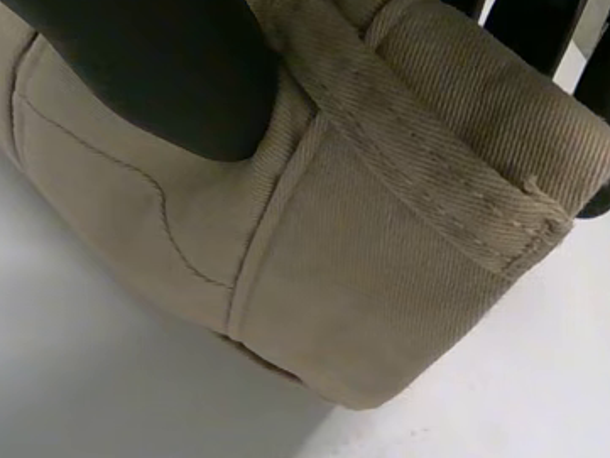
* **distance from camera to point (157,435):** 0.192 meters
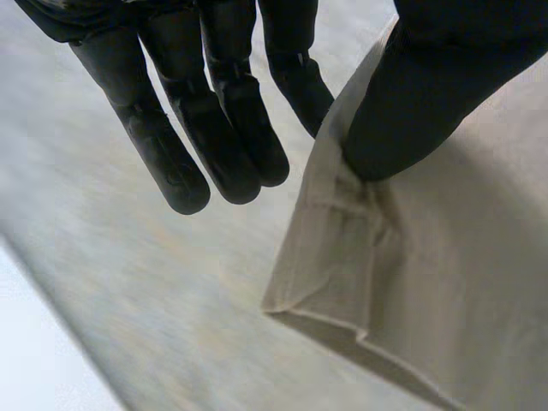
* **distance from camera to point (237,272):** 0.556 meters
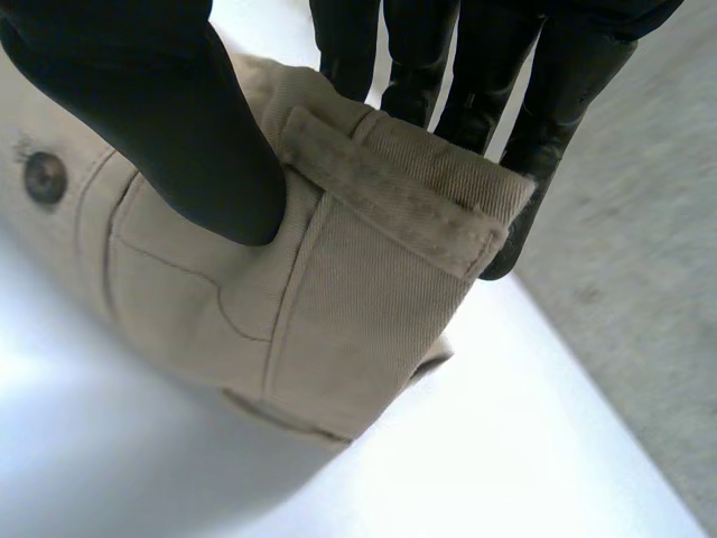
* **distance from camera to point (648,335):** 0.598 meters
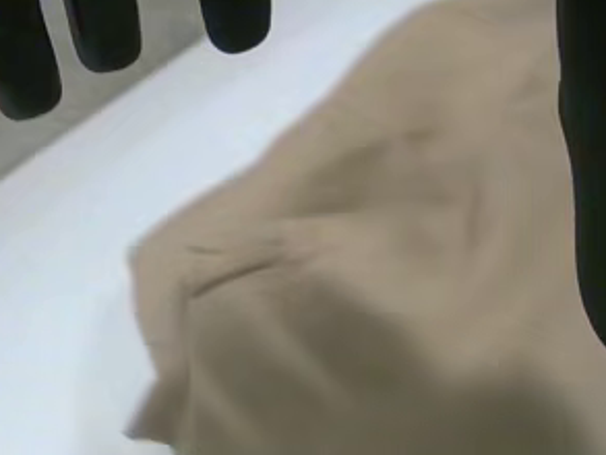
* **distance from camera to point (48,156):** 0.731 meters
